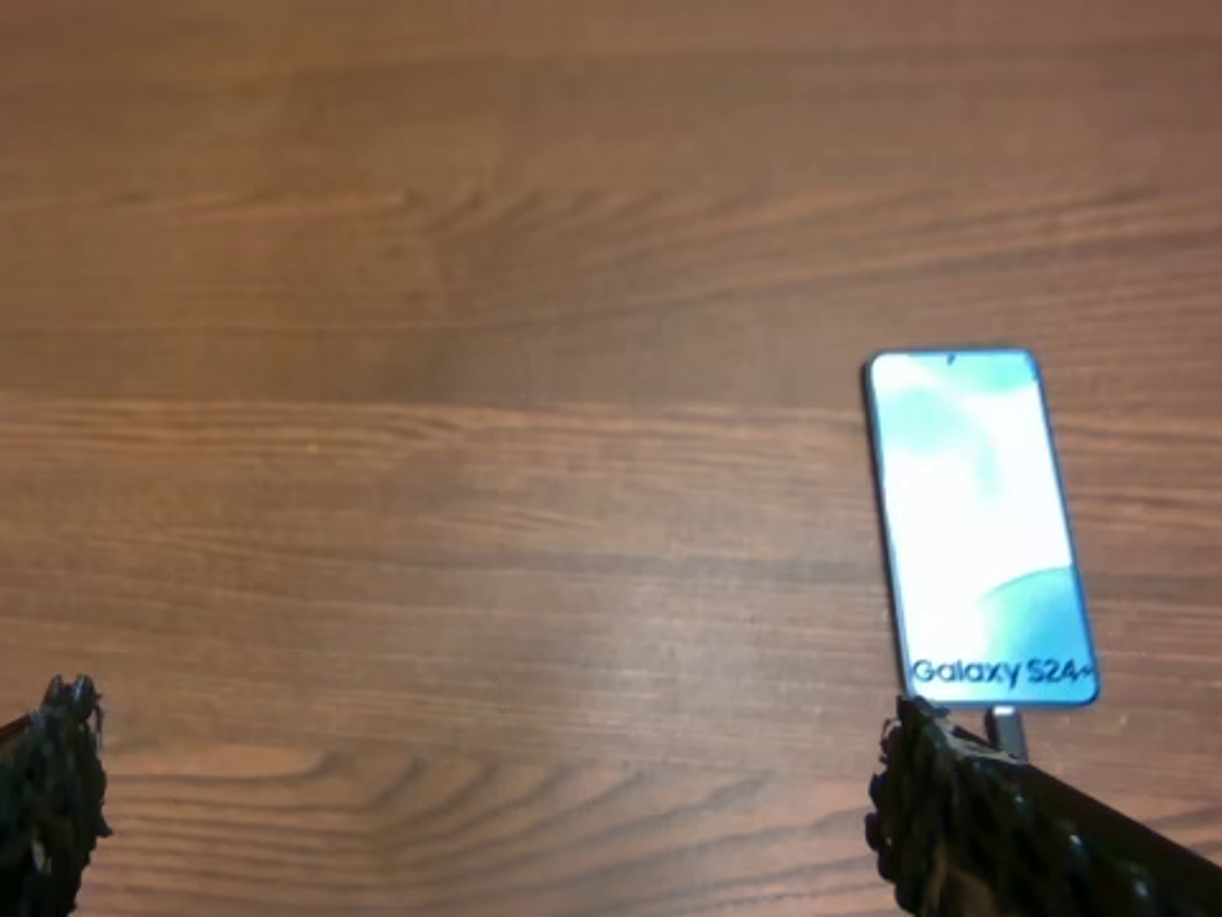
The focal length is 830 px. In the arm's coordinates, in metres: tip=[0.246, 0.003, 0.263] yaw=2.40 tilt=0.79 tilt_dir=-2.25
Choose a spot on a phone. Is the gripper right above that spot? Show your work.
Phone: pixel (994, 632)
Spot straight below the gripper: (540, 745)
Gap right in the image ≈ 0.190 m
Gap up in the image ≈ 0.045 m
Image right, in the arm's axes = (cos(yaw), sin(yaw)) = (cos(2.40), sin(2.40)) = (-0.737, 0.675)
Image up, in the arm's axes = (-sin(yaw), cos(yaw)) = (-0.675, -0.737)
Move = gap right · image right + gap up · image up = 0.190 · (-0.737, 0.675) + 0.045 · (-0.675, -0.737) = (-0.170, 0.095) m
Goal = tip + move = (0.246, 0.003) + (-0.170, 0.095) = (0.076, 0.098) m
Length of the move = √((-0.170)² + 0.095²) = 0.195 m
Lined up (within 0.02 m)? 0.195 ≥ 0.02, so no
